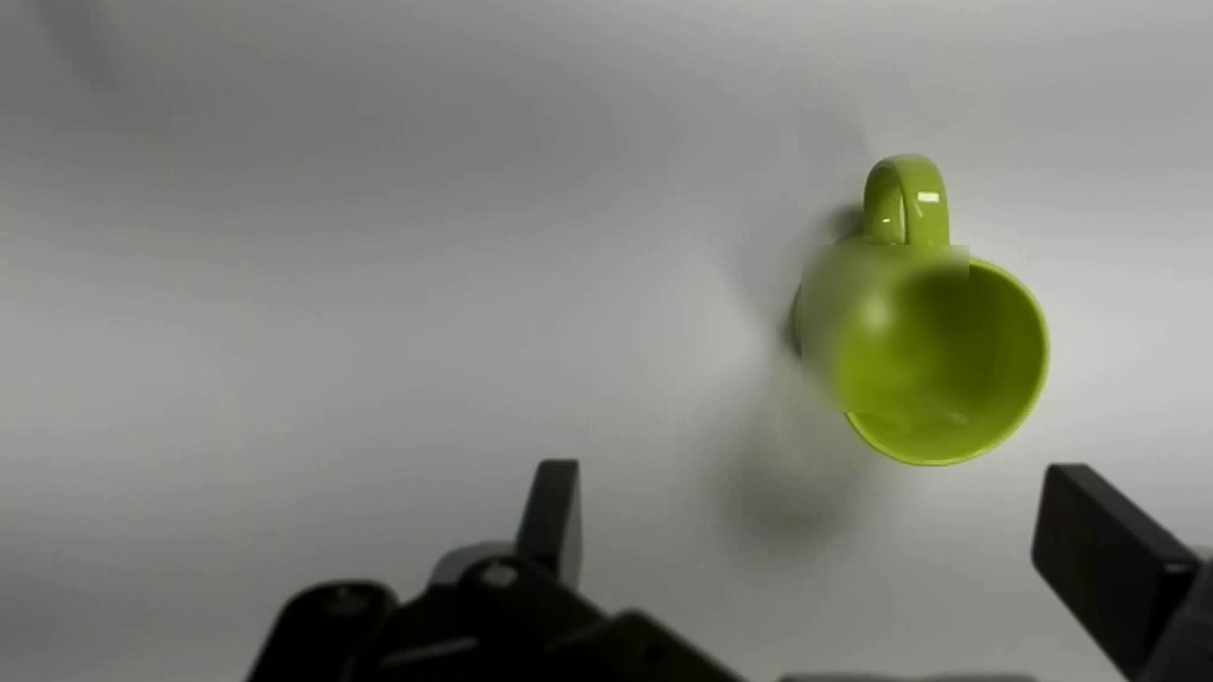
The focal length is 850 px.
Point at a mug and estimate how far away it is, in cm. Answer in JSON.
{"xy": [921, 329], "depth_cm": 42.4}
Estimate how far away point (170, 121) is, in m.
0.39
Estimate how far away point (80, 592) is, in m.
0.46
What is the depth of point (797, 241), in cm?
41.6
